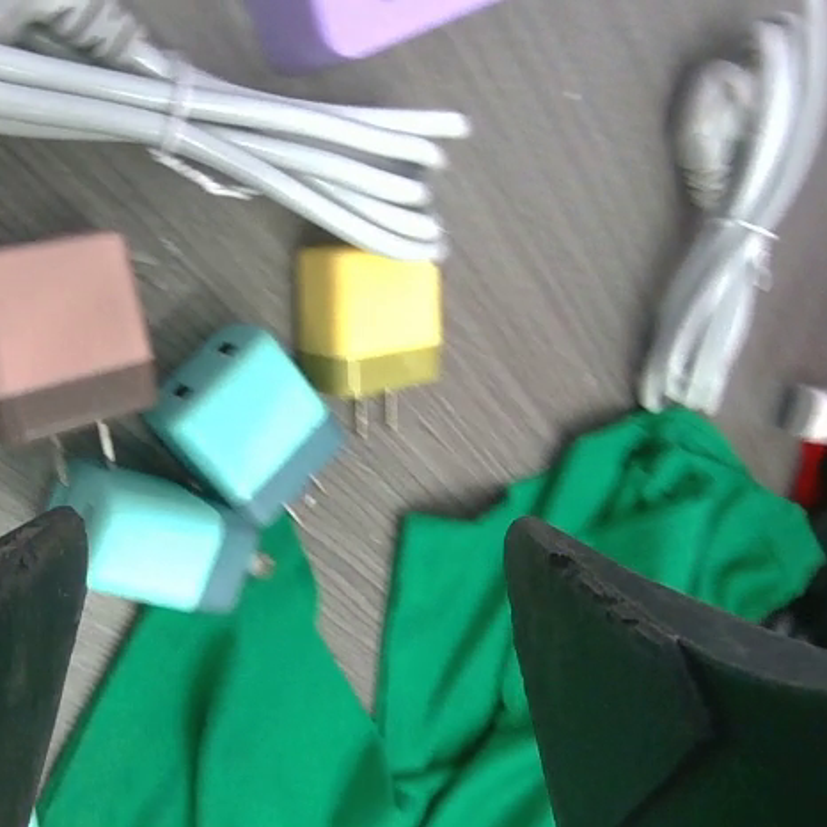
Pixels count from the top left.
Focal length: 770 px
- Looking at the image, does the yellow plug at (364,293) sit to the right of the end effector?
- Yes
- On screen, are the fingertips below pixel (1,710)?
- No
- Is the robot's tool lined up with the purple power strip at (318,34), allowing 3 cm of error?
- No
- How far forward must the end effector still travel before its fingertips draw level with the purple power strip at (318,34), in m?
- Approx. 0.121 m
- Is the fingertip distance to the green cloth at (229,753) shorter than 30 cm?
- Yes
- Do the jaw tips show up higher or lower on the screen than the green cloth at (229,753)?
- Higher
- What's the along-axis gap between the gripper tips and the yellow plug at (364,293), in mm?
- Approx. 92 mm
